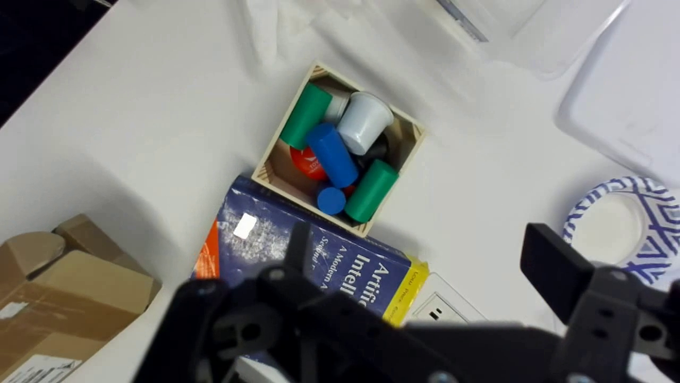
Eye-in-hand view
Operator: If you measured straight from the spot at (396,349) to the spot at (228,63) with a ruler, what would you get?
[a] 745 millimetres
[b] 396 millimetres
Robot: b
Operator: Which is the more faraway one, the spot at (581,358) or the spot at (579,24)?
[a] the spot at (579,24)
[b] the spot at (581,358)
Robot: a
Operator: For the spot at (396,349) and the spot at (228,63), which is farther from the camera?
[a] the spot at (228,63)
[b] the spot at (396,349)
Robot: a
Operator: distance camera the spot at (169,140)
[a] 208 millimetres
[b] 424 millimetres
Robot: b
